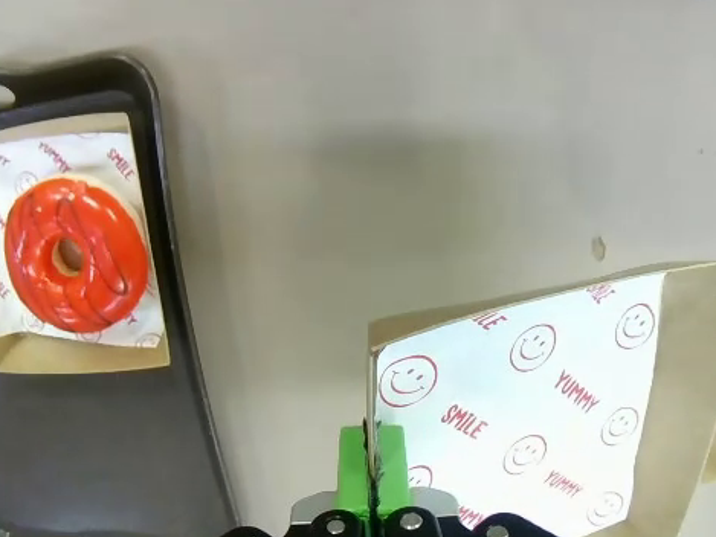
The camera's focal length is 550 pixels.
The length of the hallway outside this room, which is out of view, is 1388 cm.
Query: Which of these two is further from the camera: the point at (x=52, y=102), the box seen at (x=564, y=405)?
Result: point at (x=52, y=102)
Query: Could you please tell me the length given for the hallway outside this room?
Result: 1388 cm
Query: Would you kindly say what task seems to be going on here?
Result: The gripper seems to be handling the side of a paper-lined box, perhaps to pack a donut.
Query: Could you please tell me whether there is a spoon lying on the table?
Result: No, there is no spoon in view.
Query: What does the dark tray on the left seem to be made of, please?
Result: Dark, coated metal
